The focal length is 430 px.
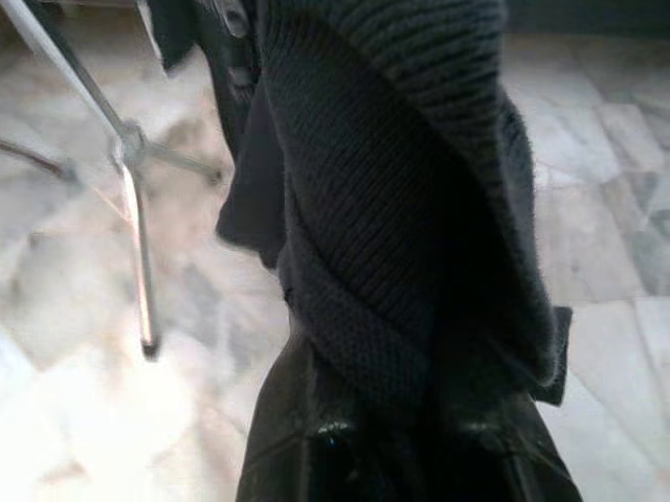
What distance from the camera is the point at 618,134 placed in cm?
114.3

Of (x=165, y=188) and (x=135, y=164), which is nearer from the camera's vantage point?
(x=135, y=164)

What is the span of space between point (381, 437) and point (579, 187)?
114.1cm

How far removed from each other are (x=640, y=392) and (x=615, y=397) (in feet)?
0.17

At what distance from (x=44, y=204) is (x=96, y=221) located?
0.14 metres

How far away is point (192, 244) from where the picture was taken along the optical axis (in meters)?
0.91

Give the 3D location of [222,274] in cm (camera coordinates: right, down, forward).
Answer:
(-24.1, 4.6, 87.0)

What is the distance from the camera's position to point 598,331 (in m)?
0.83

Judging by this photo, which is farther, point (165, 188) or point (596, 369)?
point (165, 188)

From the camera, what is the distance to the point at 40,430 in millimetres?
713

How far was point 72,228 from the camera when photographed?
92.2cm

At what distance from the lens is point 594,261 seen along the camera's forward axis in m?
0.91

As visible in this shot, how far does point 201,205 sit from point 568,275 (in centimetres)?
81.5

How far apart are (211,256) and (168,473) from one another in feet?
1.34

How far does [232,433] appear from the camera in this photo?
70.8 cm

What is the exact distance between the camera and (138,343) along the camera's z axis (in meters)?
0.79

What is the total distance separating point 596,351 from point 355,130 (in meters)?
0.92

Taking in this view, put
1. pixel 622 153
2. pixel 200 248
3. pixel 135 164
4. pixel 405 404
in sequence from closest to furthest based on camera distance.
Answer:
pixel 405 404, pixel 135 164, pixel 200 248, pixel 622 153

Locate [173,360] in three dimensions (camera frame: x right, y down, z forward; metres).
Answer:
(-0.305, 0.198, 0.775)

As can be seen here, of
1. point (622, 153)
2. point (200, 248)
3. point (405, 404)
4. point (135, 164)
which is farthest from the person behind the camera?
point (622, 153)

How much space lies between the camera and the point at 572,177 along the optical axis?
104.6cm

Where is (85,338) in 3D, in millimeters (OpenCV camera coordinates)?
(-481, 162, 796)

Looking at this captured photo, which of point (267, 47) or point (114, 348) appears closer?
point (267, 47)
